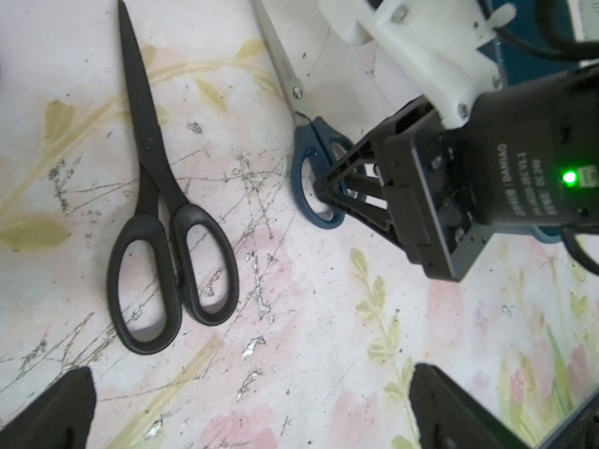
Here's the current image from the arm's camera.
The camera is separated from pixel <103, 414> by 6.3 in.
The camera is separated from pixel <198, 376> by 7.5 in.
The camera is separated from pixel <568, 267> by 19.0 in.
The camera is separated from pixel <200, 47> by 7.7 in.
